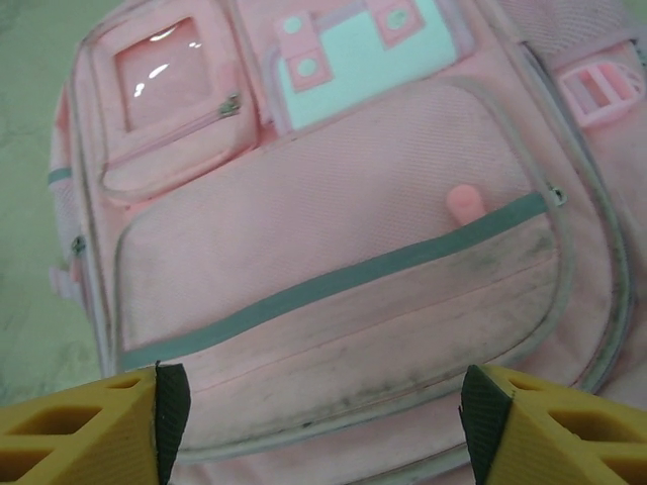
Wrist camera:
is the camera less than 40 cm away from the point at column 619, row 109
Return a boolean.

True

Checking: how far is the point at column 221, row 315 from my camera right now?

The camera is separated from the point at column 221, row 315 by 19.2 cm.

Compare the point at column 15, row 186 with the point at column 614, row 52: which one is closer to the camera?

Measured from the camera, the closer of the point at column 15, row 186 and the point at column 614, row 52 is the point at column 614, row 52.

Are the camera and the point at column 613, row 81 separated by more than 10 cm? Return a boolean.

True

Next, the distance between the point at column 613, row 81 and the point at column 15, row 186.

The distance separating the point at column 613, row 81 and the point at column 15, row 186 is roughly 49.3 cm.

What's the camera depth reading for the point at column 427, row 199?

The scene depth at the point at column 427, row 199 is 17.7 cm.

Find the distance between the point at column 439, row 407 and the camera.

The camera sees the point at column 439, row 407 at a depth of 15.8 cm.

